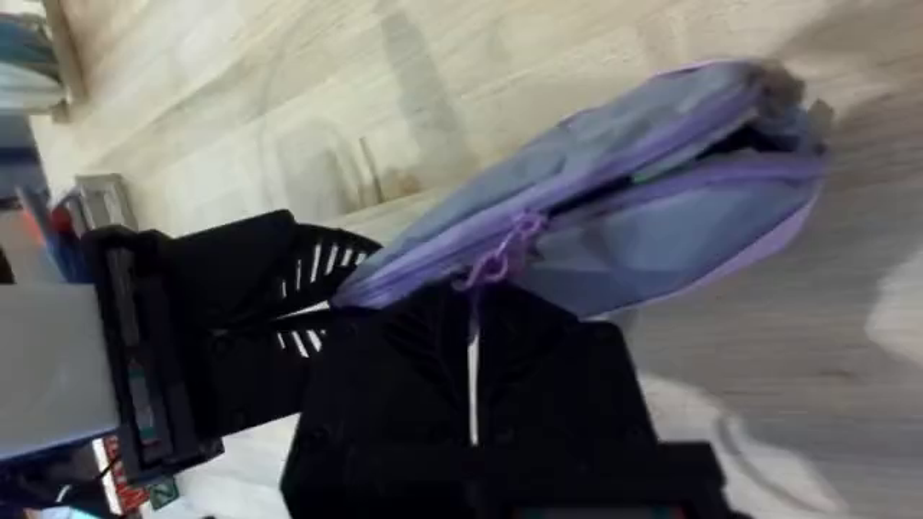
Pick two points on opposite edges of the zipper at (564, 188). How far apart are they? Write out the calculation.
Physical size ≈ 17.5 cm
Edge pixels: (345, 305), (757, 87)
Size in pixels = sqrt((757 - 345)^2 + (305 - 87)^2) = 466 px
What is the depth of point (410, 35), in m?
0.31
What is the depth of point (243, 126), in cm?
42.2
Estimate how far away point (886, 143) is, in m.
0.19
